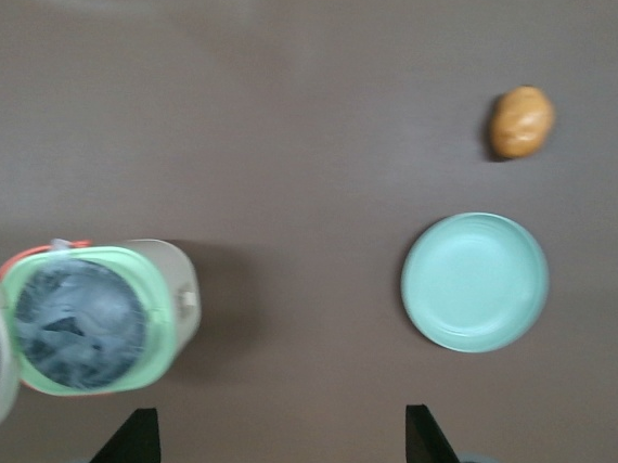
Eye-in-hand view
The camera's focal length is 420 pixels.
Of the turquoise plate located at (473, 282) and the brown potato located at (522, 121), the turquoise plate is less tall.
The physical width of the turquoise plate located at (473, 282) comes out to 0.20 m.
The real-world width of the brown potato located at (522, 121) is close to 0.07 m.
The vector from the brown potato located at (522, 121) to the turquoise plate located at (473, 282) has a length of 0.22 m.
